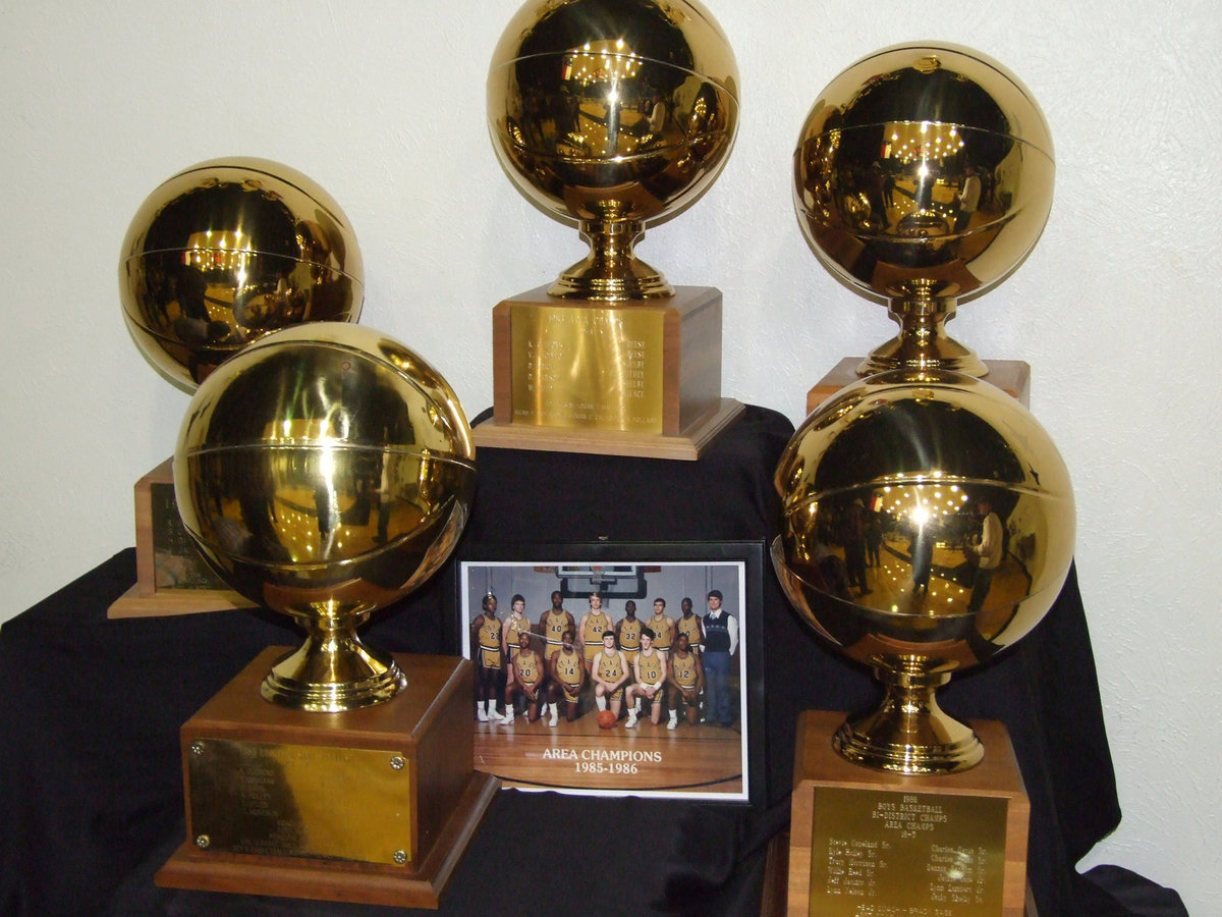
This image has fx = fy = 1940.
How far does the camera sit from the wooden trophy base at pixel (332, 791)? (in m)
around 1.57m
Say how far the wooden trophy base at pixel (332, 791) is from the brass engraved plaque at pixel (299, 800). (in m)
around 0.03m
depth from camera for the brass engraved plaque at pixel (299, 800)
(in m)
around 1.58m
Looking at this photo, would you say the framed team photo at pixel (616, 666) is nearer to the camera than the gold basketball trophy at pixel (328, 552)? Return a boolean.
false
How much more remote from the camera is the spot at pixel (65, 473) than the spot at pixel (990, 233)? (in m)
around 0.58m
Camera-to-spot at pixel (69, 719) range? (in m)
around 1.79m
What is the distance between the camera and the spot at pixel (613, 234)? (in m)
around 1.79m
Work out how far the framed team photo at pixel (616, 666) is from the gold basketball trophy at pixel (328, 552). (in m)
around 0.34m
